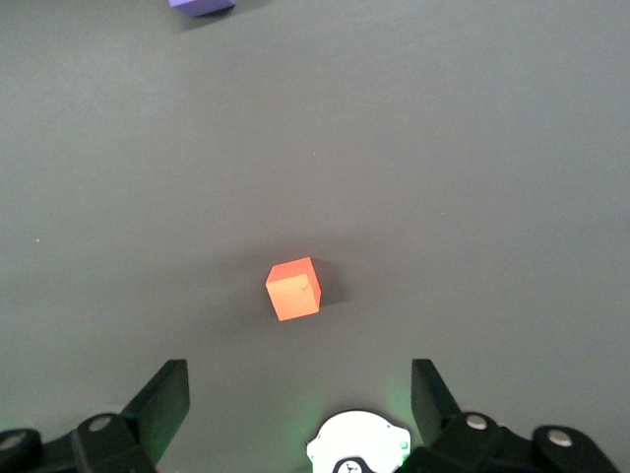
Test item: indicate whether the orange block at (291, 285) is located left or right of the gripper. Left
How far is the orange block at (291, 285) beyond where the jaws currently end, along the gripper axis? 36.6 centimeters
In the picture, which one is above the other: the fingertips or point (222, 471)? The fingertips
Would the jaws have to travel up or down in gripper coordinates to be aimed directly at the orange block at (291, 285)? Down
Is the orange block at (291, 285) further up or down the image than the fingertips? Up
